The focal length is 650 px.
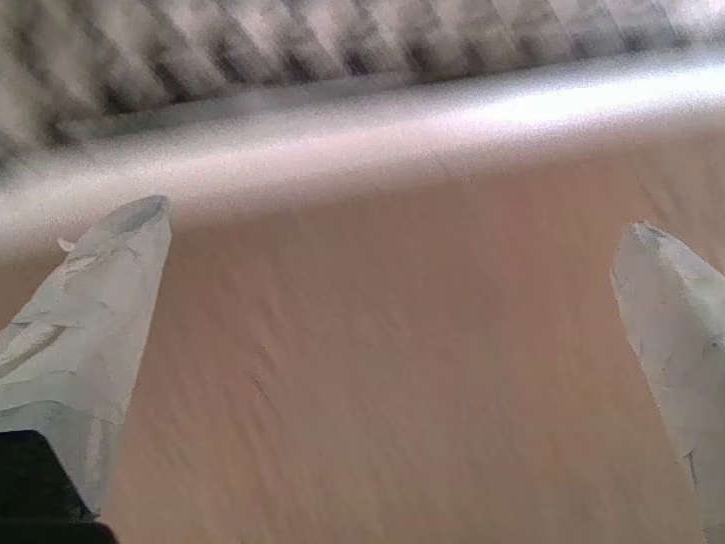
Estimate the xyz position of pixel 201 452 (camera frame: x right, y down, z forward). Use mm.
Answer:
(-86, 95, 342)

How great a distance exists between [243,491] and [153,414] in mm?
66

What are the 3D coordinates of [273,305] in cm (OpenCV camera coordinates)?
(-4.8, 1.8, 34.8)

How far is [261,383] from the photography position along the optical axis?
350 mm

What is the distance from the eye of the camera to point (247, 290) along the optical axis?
0.342m

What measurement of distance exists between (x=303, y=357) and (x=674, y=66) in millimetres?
254

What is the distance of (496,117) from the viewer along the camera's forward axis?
1.092 feet

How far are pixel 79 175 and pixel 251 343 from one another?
133 mm

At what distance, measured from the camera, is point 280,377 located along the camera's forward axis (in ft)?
1.159

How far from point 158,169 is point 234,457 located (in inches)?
6.55

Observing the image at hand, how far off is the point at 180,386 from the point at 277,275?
0.252 feet

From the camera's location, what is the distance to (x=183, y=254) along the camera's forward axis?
33.1 centimetres

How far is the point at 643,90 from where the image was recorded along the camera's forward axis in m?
0.353

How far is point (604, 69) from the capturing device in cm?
33.7

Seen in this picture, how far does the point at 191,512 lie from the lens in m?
0.342

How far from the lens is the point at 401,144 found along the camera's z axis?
0.315 m

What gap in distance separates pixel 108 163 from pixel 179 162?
1.11 inches

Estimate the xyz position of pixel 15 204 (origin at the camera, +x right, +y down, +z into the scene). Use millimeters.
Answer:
(-134, -26, 242)
